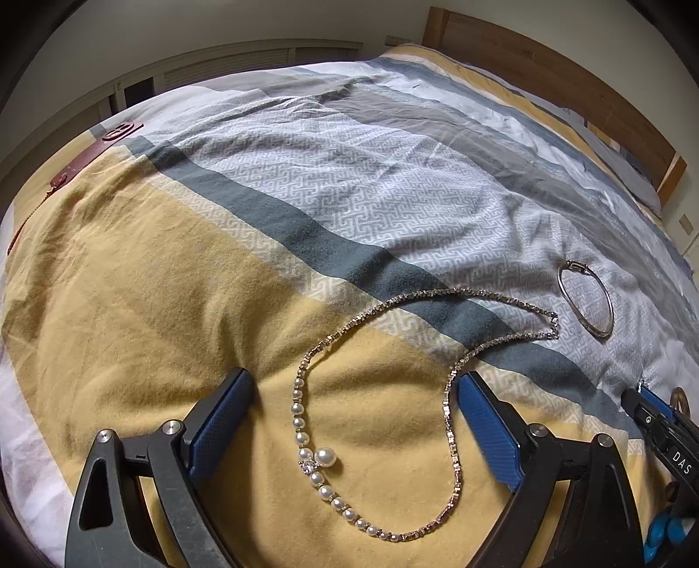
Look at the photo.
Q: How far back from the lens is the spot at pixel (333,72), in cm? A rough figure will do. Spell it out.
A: Forty-four centimetres
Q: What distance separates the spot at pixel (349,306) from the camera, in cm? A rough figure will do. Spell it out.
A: Eleven centimetres
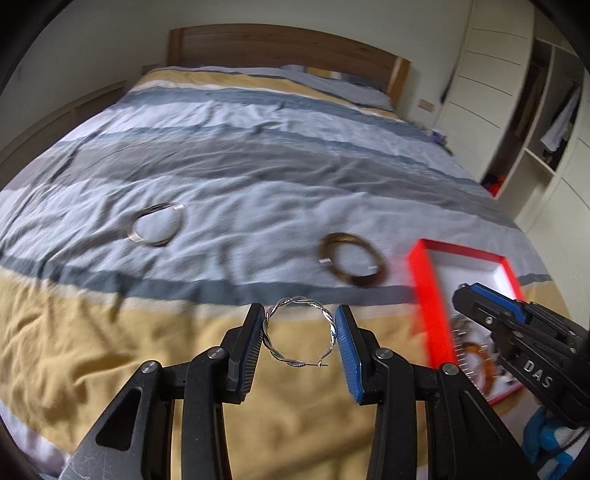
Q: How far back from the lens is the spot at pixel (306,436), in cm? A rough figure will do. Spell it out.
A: Eleven centimetres
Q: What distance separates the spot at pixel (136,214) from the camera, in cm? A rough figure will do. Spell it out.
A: Twenty-three centimetres
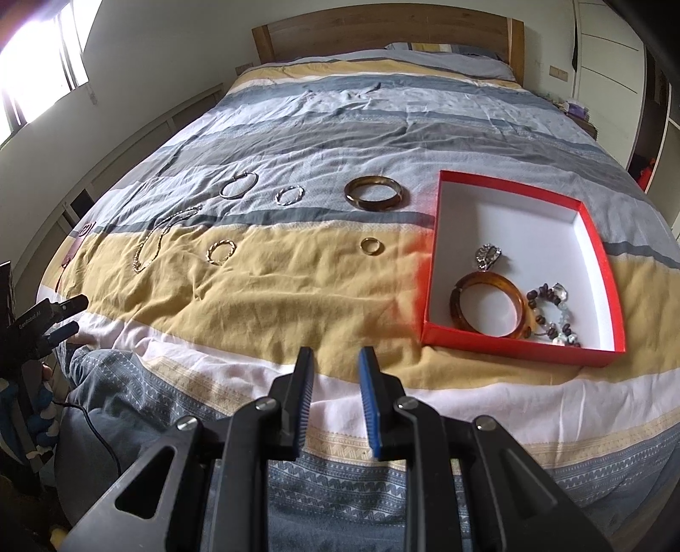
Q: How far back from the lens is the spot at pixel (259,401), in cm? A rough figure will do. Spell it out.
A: Eight centimetres
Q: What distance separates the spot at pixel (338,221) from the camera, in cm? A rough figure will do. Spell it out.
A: Twenty-nine centimetres
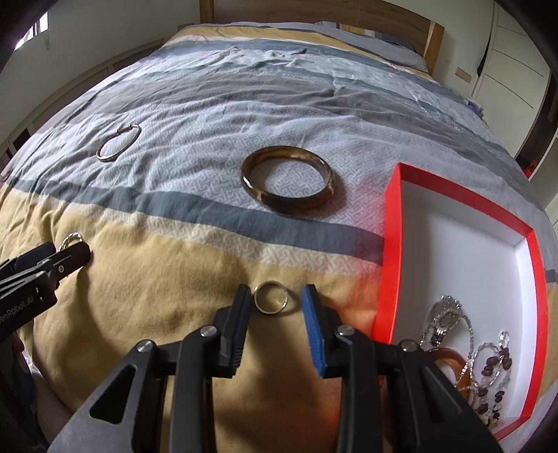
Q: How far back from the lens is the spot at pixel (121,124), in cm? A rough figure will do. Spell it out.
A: Twenty-three centimetres
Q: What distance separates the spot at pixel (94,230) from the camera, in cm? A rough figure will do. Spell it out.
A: Thirteen centimetres
